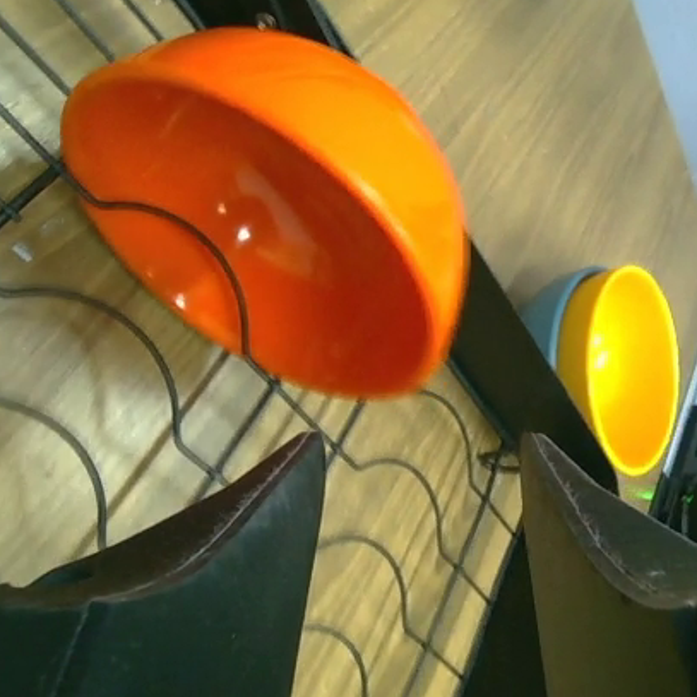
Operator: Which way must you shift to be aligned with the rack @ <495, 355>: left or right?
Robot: right
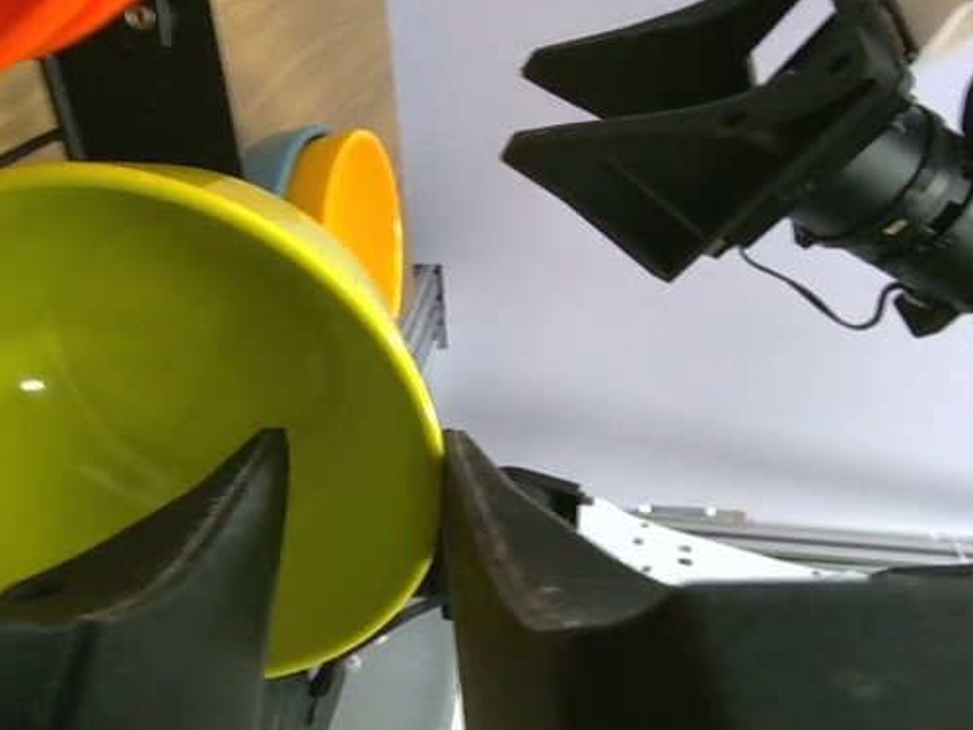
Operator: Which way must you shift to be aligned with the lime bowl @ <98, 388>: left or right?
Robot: left
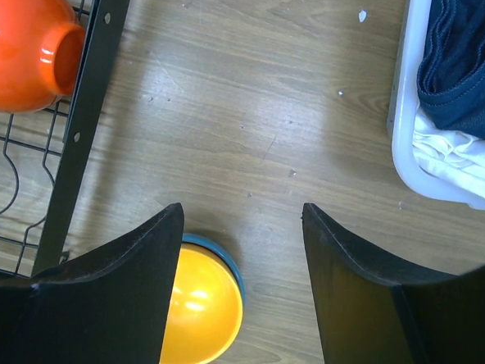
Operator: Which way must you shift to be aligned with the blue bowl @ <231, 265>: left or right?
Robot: left
